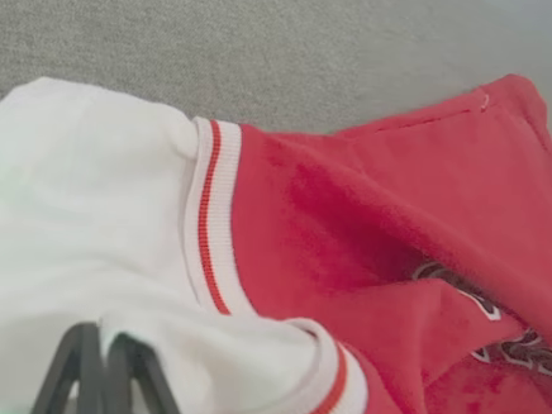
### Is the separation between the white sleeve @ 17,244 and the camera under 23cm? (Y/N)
Y

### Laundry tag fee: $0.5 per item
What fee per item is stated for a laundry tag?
$0.5

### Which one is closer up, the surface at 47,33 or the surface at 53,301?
the surface at 53,301

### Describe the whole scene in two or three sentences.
A rumpled piece of clothing with red and white fabric lies on a grey, textured surface. Striped ribbed trim runs where the colours meet, and part of a dark design shows among the red folds. The dark tips of a gripper reach in at the lower left.

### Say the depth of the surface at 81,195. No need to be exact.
15cm

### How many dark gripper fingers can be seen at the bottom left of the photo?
Two fingers

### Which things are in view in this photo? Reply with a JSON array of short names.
["red and white garment", "grey textured surface", "dark gripper fingers"]

